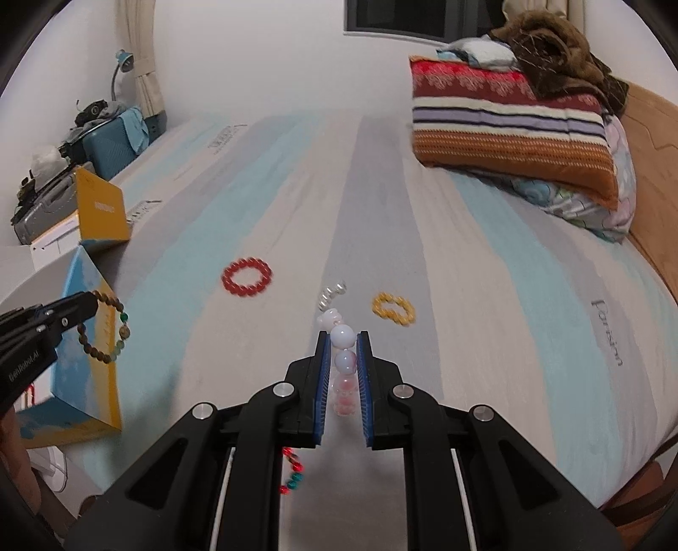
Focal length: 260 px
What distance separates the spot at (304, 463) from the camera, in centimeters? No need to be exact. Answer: Approx. 19 cm.
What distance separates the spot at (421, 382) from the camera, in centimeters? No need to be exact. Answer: Approx. 26 cm.
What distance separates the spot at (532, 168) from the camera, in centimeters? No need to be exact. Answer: Approx. 54 cm.
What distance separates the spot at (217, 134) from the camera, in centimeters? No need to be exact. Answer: Approx. 87 cm.
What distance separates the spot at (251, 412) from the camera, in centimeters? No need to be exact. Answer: Approx. 6 cm.
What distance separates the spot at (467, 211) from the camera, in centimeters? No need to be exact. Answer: Approx. 53 cm.
